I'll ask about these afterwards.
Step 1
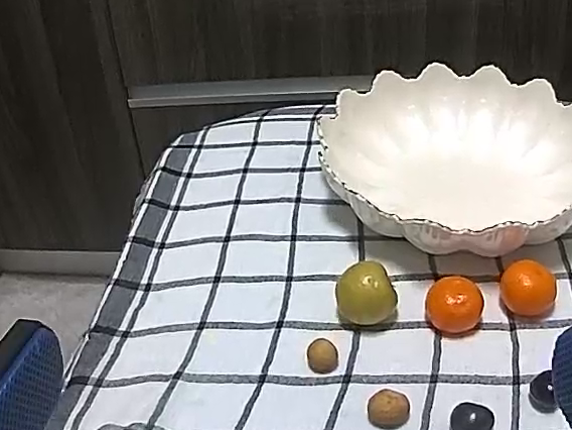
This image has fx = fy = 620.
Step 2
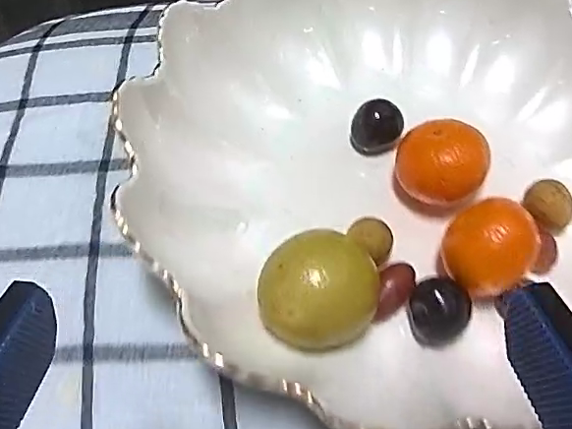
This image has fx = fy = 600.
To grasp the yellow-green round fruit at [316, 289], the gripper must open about 1.9 in.
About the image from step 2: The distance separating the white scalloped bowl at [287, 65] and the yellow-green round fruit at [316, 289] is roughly 6.1 in.
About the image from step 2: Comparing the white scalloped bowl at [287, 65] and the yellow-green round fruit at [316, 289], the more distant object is the white scalloped bowl.
